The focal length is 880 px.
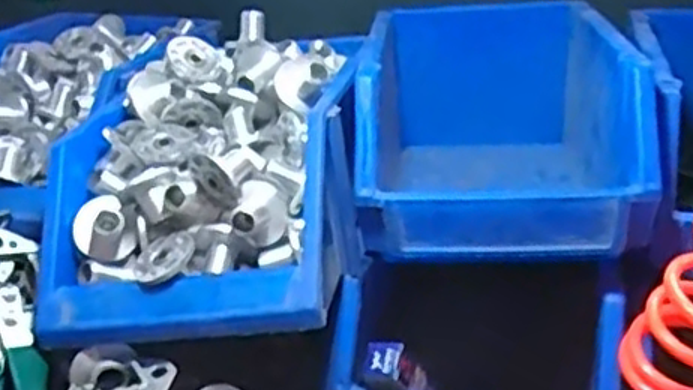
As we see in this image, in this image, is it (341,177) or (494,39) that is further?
(494,39)

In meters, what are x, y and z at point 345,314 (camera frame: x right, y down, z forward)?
(-0.001, 0.088, 0.641)

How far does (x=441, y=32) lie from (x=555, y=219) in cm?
34.6

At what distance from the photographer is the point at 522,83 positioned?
885mm

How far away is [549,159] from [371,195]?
12.22 inches

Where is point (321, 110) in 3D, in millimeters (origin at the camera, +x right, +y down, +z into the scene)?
(-17, -57, 588)

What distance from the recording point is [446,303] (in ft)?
3.651

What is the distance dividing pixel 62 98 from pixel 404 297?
1.673 feet

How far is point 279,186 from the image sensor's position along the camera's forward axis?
60.5 cm

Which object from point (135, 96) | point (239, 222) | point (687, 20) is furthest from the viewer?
point (687, 20)

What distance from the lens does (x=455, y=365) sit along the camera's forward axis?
44.60 inches

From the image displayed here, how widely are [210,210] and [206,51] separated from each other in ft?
0.537

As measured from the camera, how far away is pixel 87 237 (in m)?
0.606

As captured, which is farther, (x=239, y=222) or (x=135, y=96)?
(x=135, y=96)

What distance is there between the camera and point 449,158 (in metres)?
0.835

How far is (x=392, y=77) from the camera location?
887 mm

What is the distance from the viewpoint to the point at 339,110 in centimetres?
61.0

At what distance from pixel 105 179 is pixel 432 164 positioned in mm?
333

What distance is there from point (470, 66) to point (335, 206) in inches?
13.06

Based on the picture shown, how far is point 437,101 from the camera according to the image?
901 mm

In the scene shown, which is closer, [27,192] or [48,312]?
[48,312]

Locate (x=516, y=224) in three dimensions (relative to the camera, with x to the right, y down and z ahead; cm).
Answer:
(11.3, 1.9, 58.3)

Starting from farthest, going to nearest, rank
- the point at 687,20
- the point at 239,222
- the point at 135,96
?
the point at 687,20 > the point at 135,96 > the point at 239,222
